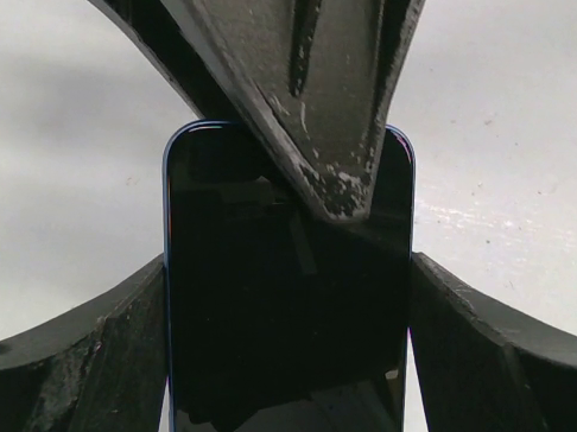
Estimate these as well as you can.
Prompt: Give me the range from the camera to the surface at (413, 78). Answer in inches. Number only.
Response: 11.1

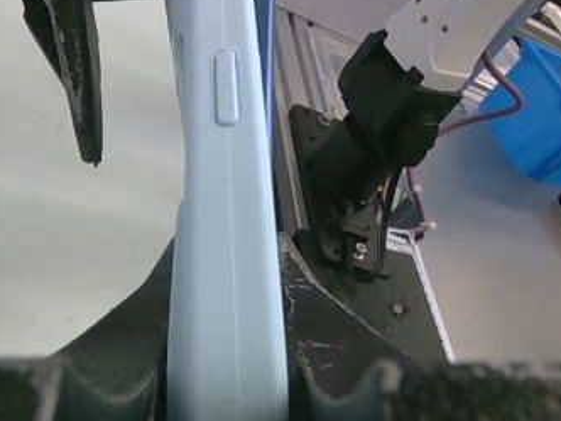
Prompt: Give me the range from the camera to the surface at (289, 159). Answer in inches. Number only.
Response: 23.8

